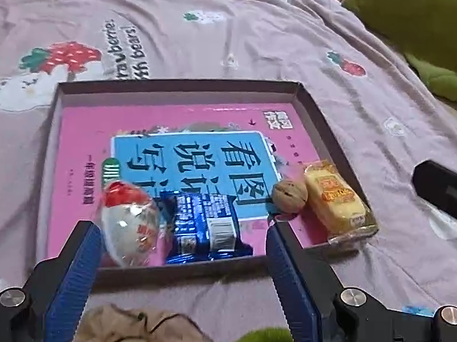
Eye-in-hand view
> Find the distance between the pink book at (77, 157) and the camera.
34.7 cm from the camera.
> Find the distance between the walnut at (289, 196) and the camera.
31.2 cm from the camera.
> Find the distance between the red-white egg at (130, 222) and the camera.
25.3 cm from the camera.
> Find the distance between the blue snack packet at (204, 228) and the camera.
27.5 cm from the camera.
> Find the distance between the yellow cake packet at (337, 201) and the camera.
29.3 cm from the camera.
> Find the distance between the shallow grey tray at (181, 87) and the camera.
41.7 cm from the camera.
